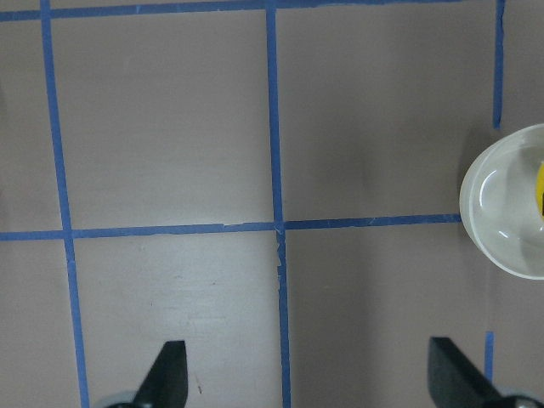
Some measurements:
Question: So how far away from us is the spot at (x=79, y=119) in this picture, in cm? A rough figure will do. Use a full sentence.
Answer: Relative to the camera, the spot at (x=79, y=119) sits at a depth of 43 cm.

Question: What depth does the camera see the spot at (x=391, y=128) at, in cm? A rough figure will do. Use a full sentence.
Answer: Seen from the camera, the spot at (x=391, y=128) lies at a depth of 43 cm.

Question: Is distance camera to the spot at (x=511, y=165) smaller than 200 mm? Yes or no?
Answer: No.

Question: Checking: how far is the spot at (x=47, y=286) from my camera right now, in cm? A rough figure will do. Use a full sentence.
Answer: Along the camera's viewing axis, the spot at (x=47, y=286) is 45 cm out.

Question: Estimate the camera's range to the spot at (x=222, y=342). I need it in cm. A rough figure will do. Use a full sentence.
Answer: The depth of the spot at (x=222, y=342) is 46 cm.

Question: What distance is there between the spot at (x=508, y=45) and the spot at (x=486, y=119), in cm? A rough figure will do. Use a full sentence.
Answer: The 3D distance between the spot at (x=508, y=45) and the spot at (x=486, y=119) comes to 8 cm.

